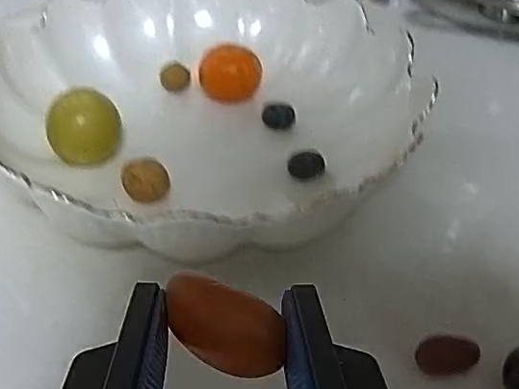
Input: If the white scalloped bowl near x=339, y=59 were shoved to the right across the picture, would it head toward the edge or the middle?
Output: the edge
Input: Would the red-orange oval fruit near x=227, y=328 lead if the large green grape near x=83, y=124 and the red-orange oval fruit near x=227, y=328 got reeled in toward the camera together?
Output: yes
Input: Imagine arms parked at each side of the frame. Which arm, left or right, would need to stretch less to reach the white scalloped bowl near x=339, y=59?
Output: right
Input: Suppose the red-orange oval fruit near x=227, y=328 and the large green grape near x=83, y=124 swapped positions. From the camera's view, which side of the large green grape near x=83, y=124 would the red-orange oval fruit near x=227, y=328 sit on, left or right?
Output: left
Input: Would a hand coming straight in from the right edge of the frame pass the red-orange oval fruit near x=227, y=328's horizontal position before reaching the large green grape near x=83, y=124's?
Output: yes
